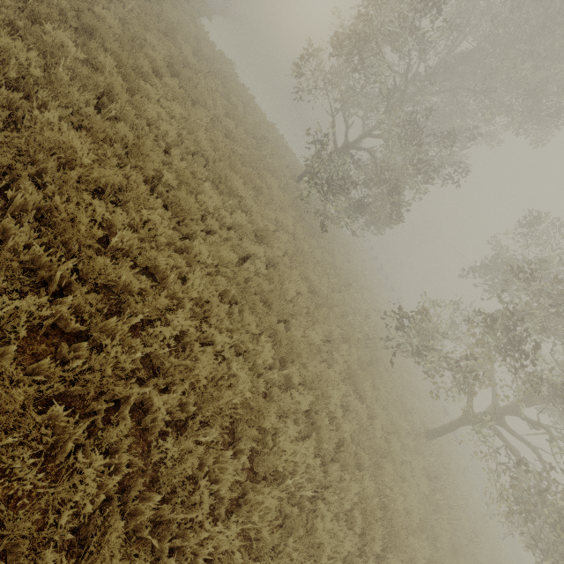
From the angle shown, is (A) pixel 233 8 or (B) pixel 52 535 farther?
(A) pixel 233 8

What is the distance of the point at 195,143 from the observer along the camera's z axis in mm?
8242

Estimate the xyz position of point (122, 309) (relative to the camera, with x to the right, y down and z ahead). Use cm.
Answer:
(-233, 41, 413)

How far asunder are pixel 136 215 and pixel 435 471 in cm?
1381

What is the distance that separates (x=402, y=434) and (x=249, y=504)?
8.45 meters

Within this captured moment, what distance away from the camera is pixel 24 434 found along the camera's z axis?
8.51 feet

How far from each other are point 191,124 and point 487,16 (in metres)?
14.7

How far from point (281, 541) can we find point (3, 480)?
3.55m

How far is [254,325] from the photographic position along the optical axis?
5887 mm

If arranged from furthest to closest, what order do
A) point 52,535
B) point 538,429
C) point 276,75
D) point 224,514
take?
point 276,75 > point 538,429 > point 224,514 > point 52,535

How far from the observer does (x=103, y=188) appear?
4.95 m

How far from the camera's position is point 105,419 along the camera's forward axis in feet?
10.7

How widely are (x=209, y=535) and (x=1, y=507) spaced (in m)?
2.14

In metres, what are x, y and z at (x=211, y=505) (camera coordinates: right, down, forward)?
(-0.95, 3.00, 3.79)

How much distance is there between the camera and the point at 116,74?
619 centimetres

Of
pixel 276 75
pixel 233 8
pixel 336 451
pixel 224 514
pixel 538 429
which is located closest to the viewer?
pixel 224 514

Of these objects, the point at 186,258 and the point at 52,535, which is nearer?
the point at 52,535

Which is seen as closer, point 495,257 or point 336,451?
point 336,451

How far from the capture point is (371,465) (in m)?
7.91

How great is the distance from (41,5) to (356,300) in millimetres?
15545

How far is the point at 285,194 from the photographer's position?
1401cm

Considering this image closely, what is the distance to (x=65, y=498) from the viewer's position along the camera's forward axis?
2473 millimetres

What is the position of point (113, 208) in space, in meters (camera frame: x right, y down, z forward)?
(-2.81, -1.22, 4.69)
